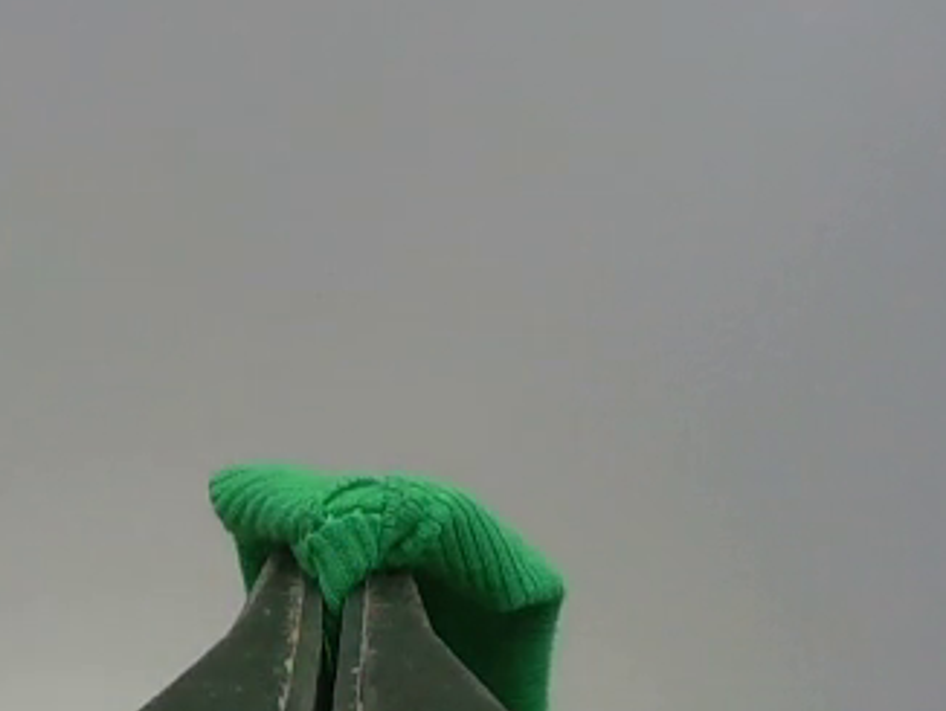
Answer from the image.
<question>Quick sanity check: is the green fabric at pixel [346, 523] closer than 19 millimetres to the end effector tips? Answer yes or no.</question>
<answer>No</answer>
